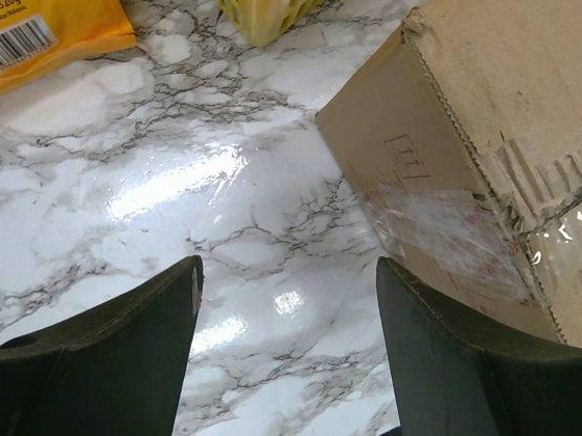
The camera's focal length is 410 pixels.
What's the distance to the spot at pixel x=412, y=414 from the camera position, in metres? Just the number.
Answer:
0.103
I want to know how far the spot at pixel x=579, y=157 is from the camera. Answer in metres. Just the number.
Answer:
0.147
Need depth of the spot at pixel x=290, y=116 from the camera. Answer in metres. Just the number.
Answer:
0.323
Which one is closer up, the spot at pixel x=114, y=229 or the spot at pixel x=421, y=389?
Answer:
spot at pixel x=421, y=389
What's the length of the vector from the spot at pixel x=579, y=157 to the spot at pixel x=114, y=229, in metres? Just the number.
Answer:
0.294
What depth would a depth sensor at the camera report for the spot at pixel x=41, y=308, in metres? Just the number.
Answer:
0.309
